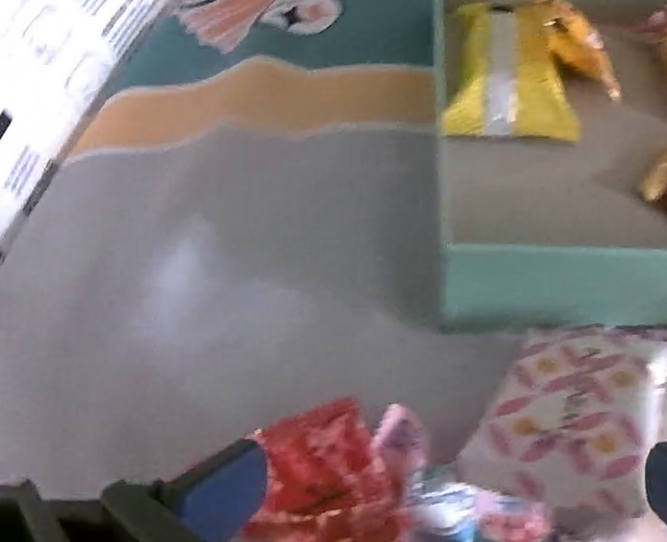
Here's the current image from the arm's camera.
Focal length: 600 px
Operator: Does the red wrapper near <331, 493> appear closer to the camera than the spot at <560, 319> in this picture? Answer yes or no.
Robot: yes
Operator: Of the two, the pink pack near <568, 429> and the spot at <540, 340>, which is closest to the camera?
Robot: the pink pack near <568, 429>
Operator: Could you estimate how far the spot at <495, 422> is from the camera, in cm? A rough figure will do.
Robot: around 19 centimeters
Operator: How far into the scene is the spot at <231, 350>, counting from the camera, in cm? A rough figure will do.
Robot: around 24 centimeters
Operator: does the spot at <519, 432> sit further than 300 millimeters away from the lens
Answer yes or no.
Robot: no
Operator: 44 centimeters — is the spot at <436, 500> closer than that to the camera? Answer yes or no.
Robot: yes
